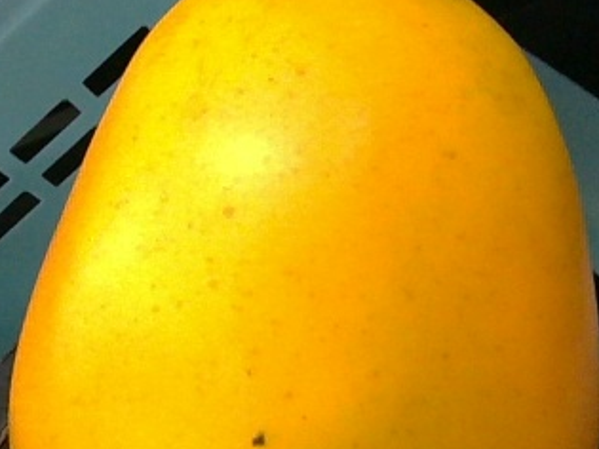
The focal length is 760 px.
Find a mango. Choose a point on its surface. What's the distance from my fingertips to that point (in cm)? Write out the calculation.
Where the fingertips would meet: pixel (282, 339), depth ≈ 10.0 cm
Mango: pixel (309, 373), depth ≈ 5.8 cm
Ahead = object depth - fingertip depth = 5.8 - 10.0 = -4.2 cm
Right of the fingertips ≈ -0.1 cm
Down from the fingertips ≈ -0.7 cm
Straight-line distance = √(ahead² + right² + down²) = √((-4.2)² + (-0.1)² + (-0.7)²) = 4.3 cm
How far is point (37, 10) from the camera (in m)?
0.211
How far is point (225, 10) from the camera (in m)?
0.073
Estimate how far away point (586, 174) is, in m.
0.127
